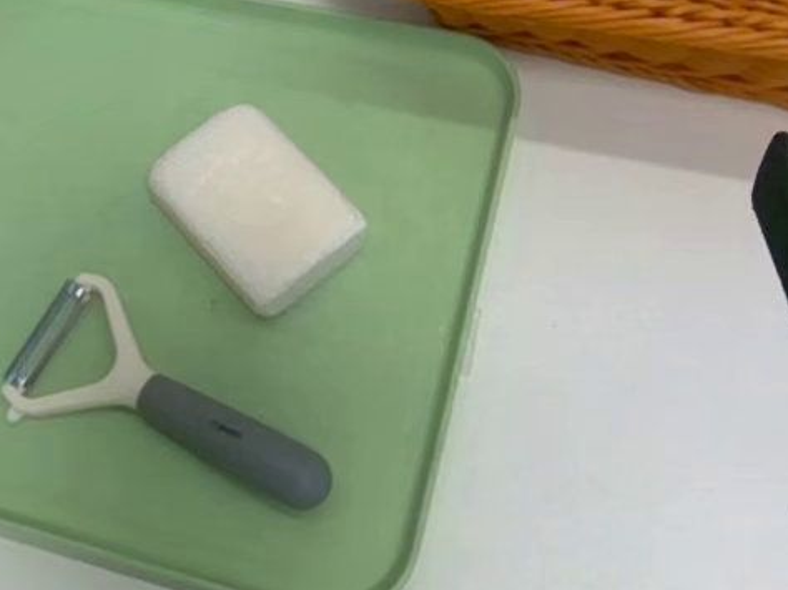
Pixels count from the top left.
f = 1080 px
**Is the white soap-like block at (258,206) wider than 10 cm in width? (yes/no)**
No

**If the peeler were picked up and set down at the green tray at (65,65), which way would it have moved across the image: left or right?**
Left

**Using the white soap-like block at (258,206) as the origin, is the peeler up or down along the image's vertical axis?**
Down

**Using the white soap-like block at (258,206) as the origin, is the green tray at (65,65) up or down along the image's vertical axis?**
Up

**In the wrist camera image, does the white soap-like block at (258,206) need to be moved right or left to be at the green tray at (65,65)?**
Left

